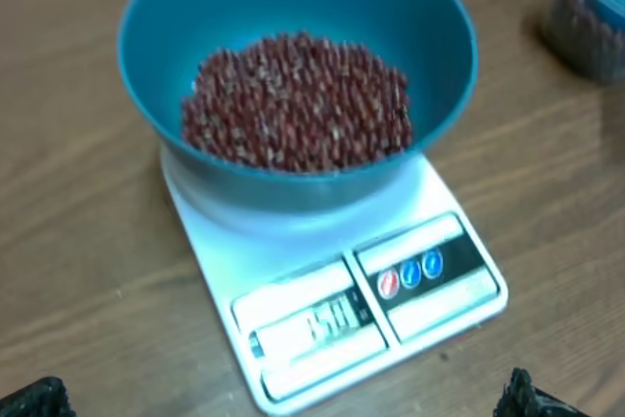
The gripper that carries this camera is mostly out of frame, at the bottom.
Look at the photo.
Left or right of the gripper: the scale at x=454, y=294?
right
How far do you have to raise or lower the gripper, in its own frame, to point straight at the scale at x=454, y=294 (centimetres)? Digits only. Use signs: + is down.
6.0
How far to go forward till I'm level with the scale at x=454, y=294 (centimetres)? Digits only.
13.9
